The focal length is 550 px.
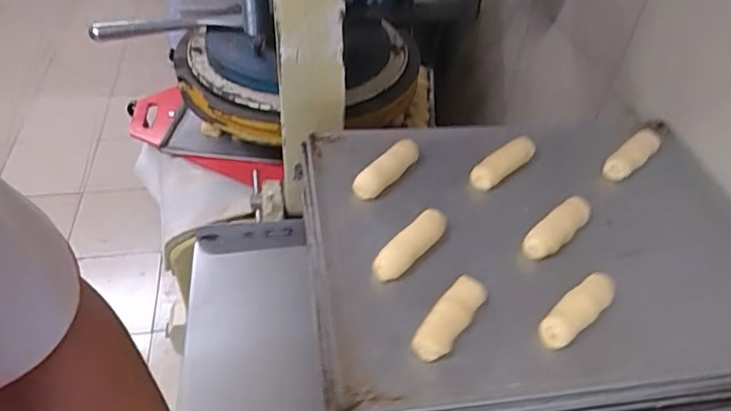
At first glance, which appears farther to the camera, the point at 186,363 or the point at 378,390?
the point at 186,363

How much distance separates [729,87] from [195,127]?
78.8 cm

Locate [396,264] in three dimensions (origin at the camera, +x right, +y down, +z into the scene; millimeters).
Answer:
(29, 54, 506)

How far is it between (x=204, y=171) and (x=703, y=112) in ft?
2.35

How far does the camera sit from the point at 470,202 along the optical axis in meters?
0.59

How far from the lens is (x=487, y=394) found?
1.424ft

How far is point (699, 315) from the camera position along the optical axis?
0.51m

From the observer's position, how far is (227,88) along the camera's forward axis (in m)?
0.83

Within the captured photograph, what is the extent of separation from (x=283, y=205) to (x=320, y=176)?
204 mm

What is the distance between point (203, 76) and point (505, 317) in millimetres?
602

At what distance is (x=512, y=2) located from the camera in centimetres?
114.4

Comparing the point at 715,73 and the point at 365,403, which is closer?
the point at 365,403

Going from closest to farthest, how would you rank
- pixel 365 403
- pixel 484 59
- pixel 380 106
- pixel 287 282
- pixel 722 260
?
pixel 365 403 < pixel 722 260 < pixel 287 282 < pixel 380 106 < pixel 484 59

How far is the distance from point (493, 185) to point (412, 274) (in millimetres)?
159

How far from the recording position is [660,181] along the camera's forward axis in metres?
0.63

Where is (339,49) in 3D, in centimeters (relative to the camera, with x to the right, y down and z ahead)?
(-3.2, -19.3, 67.9)

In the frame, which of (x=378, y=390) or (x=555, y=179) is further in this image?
(x=555, y=179)

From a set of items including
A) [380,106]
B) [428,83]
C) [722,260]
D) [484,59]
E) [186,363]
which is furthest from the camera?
[484,59]

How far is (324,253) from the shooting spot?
0.51m

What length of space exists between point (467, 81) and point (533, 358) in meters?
1.10

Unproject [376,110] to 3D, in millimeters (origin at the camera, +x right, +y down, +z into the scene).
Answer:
(17, -147, 847)

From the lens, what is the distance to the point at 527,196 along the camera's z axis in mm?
597

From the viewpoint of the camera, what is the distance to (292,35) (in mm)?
657
